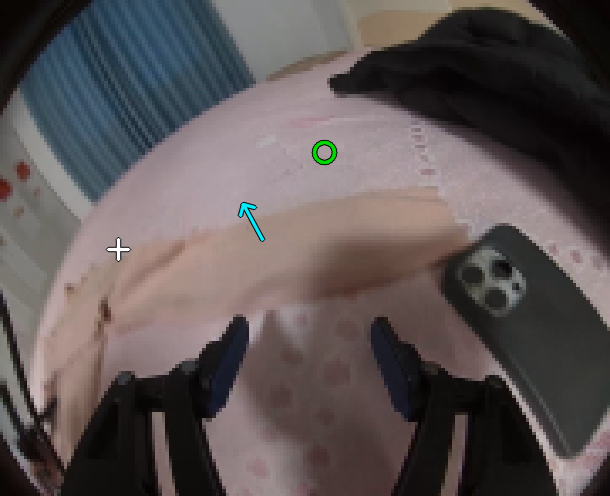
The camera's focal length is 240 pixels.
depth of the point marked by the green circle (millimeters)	255
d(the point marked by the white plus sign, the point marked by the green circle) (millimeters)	383
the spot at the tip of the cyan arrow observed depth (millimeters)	241
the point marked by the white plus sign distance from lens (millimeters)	322
